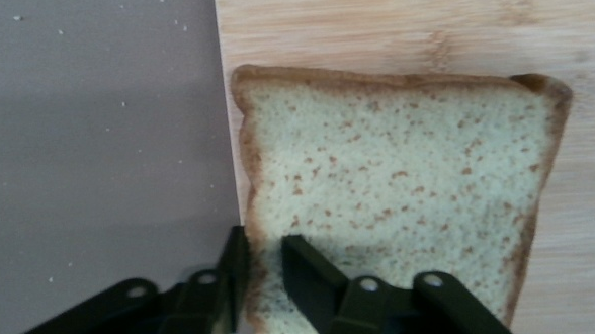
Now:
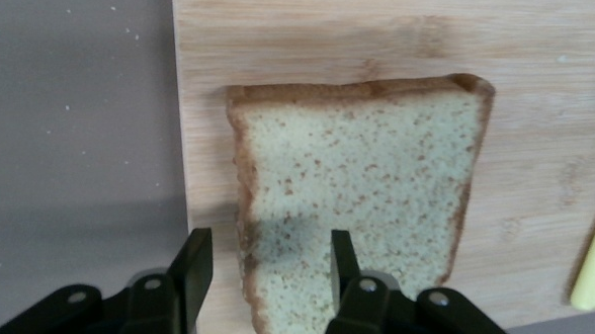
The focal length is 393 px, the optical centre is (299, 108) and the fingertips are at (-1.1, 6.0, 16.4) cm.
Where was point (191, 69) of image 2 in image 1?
[235, 53]
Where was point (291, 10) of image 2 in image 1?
out of view
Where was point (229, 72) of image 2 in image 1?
[275, 55]
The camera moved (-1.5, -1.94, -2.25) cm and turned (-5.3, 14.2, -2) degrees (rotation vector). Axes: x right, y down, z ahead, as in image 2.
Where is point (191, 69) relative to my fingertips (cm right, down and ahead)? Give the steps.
In image 1: (235, 53)
Lens distortion: small
With the camera's turn undone = (235, 53) rotated by (5.3, -14.2, 2) degrees = (129, 5)
Shift in y = 5 − 69 = -64 px
Pixels from centre = 5 − 108 = -103 px
Depth = (focal length × move down − pixels from centre × move ahead) ÷ shift = (393 × (-1.94) − (-103) × (-2.25)) ÷ (-64) = (-762.42 − 231.75) ÷ (-64) = -994.17 ÷ (-64) = 15.5 cm
Right of the camera = (x − centre x) × depth ÷ focal length = (191 − 299) × 15.5 ÷ 393 = -4.3 cm
Down from the camera = (y − centre y) × depth ÷ focal length = (69 − 108) × 15.5 ÷ 393 = -1.5 cm
Offset = (right, down, depth) − fingertips = (-4.3, -1.5, 15.5) − (-1.1, 6.0, 16.4) = (-3.2, -7.5, -0.9) cm
Between the fingers? no
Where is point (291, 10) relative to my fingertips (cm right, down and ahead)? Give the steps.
In image 1: out of view, so can't triangulate
Estimated depth ≈ 15.7 cm
Right of the camera = (x − centre x) × depth ÷ focal length = (291 − 299) × 15.7 ÷ 393 = -0.3 cm
Down from the camera = (y − centre y) × depth ÷ focal length = (10 − 108) × 15.7 ÷ 393 = -3.9 cm
Offset = (right, down, depth) − fingertips = (-0.3, -3.9, 15.7) − (-1.1, 6.0, 16.4) = (0.8, -9.9, -0.7) cm
Between the fingers? no
